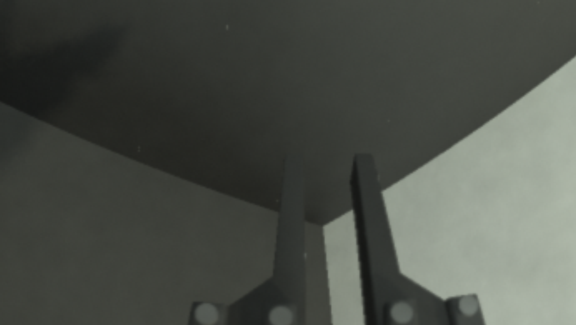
distance from camera to point column 213, row 129?
1. 0.507 m
2. 0.307 m
3. 0.186 m
1. 0.507 m
how far away is point column 458, row 199 from the camera in this shot
1. 1.683 m
2. 0.527 m
3. 0.942 m
4. 3.007 m
2. 0.527 m
At what distance from the camera does point column 302, row 109 appear?
1. 0.220 m
2. 0.483 m
3. 2.331 m
4. 1.061 m
2. 0.483 m
In this photo, does point column 142, row 82 lie less than 1 m from the point the shot was taken from?
1. No
2. Yes
2. Yes
Distance to point column 107, row 120 exceeds distance to point column 35, row 234 by how much?
1. 0.046 m
2. 0.219 m
3. 0.130 m
4. 0.078 m
4. 0.078 m
For the log: distance between point column 302, row 109 and point column 142, row 82?
1. 0.097 m
2. 0.047 m
3. 0.201 m
3. 0.201 m
Depth reading at point column 285, row 25?
1. 1.761 m
2. 0.818 m
3. 0.380 m
4. 0.177 m
3. 0.380 m
